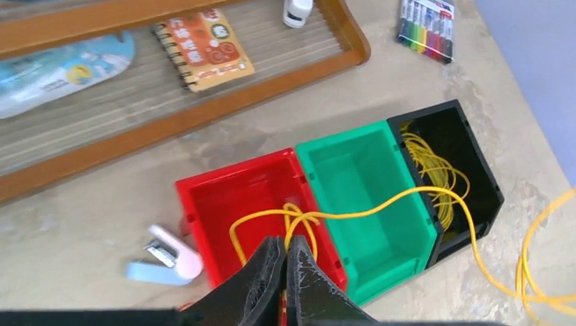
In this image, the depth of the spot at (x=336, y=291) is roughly 89 millimeters.
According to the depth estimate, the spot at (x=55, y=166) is 356 millimeters from the camera.
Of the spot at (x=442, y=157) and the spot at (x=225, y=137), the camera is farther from the spot at (x=442, y=157).
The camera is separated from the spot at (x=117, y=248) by 372 millimeters.
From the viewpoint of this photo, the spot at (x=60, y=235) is 360 millimeters away.
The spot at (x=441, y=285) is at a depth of 477 millimeters.
